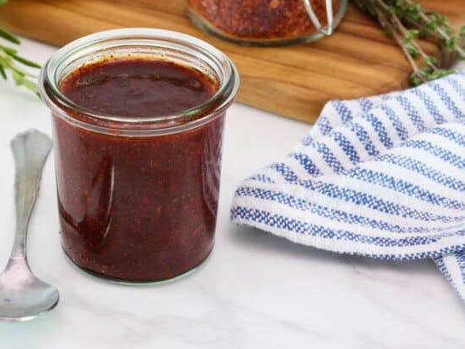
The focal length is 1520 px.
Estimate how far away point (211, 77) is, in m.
0.581
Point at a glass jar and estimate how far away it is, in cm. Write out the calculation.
Position in the image: (137, 149)
Endpoints: (136, 281), (139, 28)
Apparent span = √((139 - 136)² + (281 - 28)²) = 253 px
Actual span ≈ 9.4 cm
Distance from the camera = focal length × actual span / apparent span = 1520 × 9.4 / 253 = 56.5 cm
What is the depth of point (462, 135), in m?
0.612
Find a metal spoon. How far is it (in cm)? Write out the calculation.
Position in the image: (17, 272)
Endpoints: (10, 320), (32, 129)
Apparent span = √((32 - 10)² + (320 - 129)²) = 192 px
Actual span ≈ 7.2 cm
Distance from the camera = focal length × actual span / apparent span = 1520 × 7.2 / 192 = 57.0 cm
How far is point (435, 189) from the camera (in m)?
0.597
